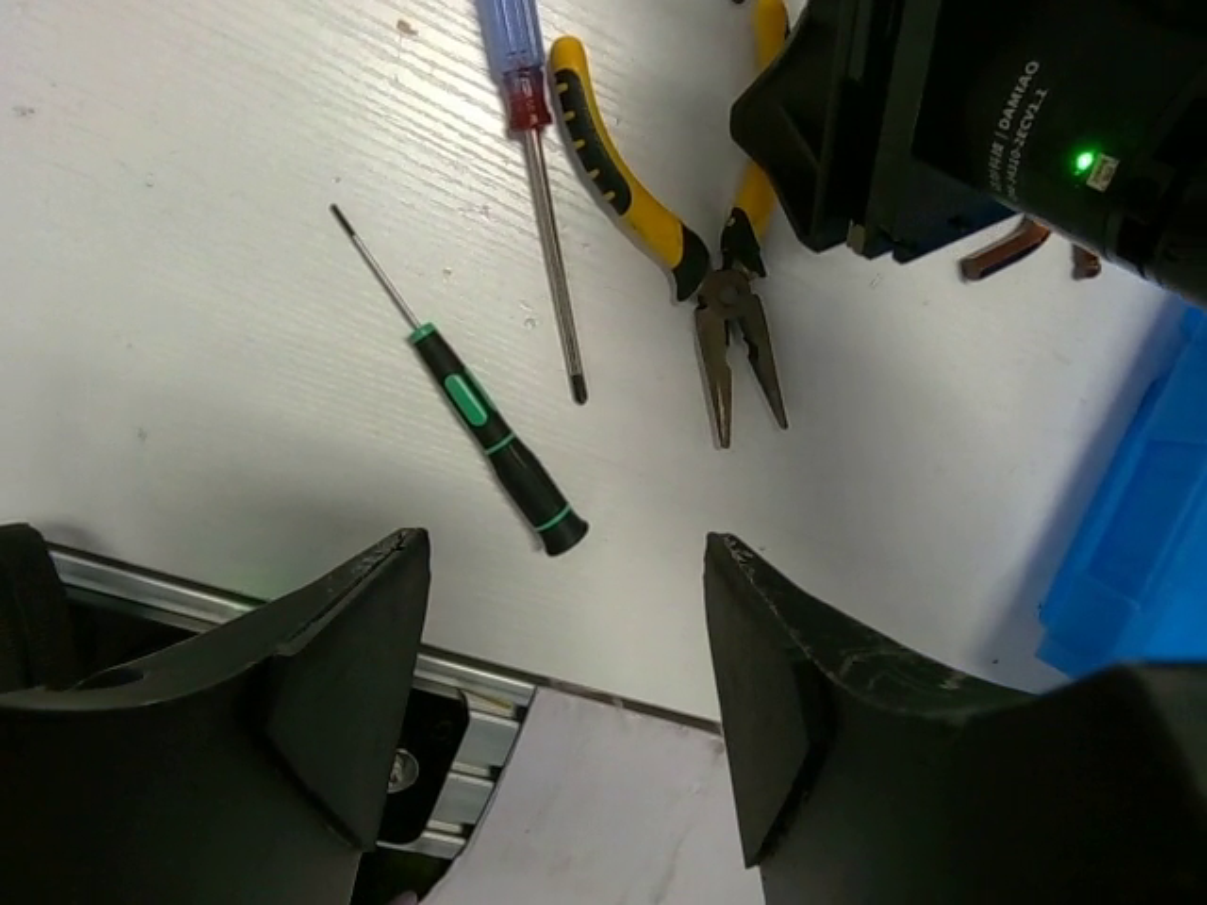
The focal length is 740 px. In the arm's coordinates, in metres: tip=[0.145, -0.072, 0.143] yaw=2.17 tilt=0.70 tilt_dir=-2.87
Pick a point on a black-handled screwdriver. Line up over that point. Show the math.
Black-handled screwdriver: pixel (521, 472)
Going straight down, the gripper lands at: (486, 430)
Error right in the picture ≈ 0.012 m
Error up in the picture ≈ -0.016 m
Picture right, in the arm's axes = (cos(yaw), sin(yaw)) = (cos(2.17), sin(2.17)) = (-0.564, 0.826)
Picture up, in the arm's axes = (-sin(yaw), cos(yaw)) = (-0.826, -0.564)
Move = error right × picture right + error up × picture up = 0.012 × (-0.564, 0.826) + (-0.016) × (-0.826, -0.564) = (0.006, 0.019) m
Goal = tip + move = (0.145, -0.072) + (0.006, 0.019) = (0.151, -0.053) m
Distance to move = √(0.006² + 0.019²) = 0.01992 m
Lined up to begin with (within 0.02 m)? 0.01992 < 0.02, so yes
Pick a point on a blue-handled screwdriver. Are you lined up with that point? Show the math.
Blue-handled screwdriver: pixel (525, 83)
Going straight down, the gripper lands at: (486, 430)
Error right in the picture ≈ 0.015 m
Error up in the picture ≈ 0.117 m
Picture right, in the arm's axes = (cos(yaw), sin(yaw)) = (cos(2.17), sin(2.17)) = (-0.564, 0.826)
Picture up, in the arm's axes = (-sin(yaw), cos(yaw)) = (-0.826, -0.564)
Move = error right × picture right + error up × picture up = 0.015 × (-0.564, 0.826) + 0.117 × (-0.826, -0.564) = (-0.105, -0.054) m
Goal = tip + move = (0.145, -0.072) + (-0.105, -0.054) = (0.040, -0.126) m
Distance to move = √((-0.105)² + (-0.054)²) = 0.118 m
Lined up (within 0.02 m)? 0.118 ≥ 0.02, so no
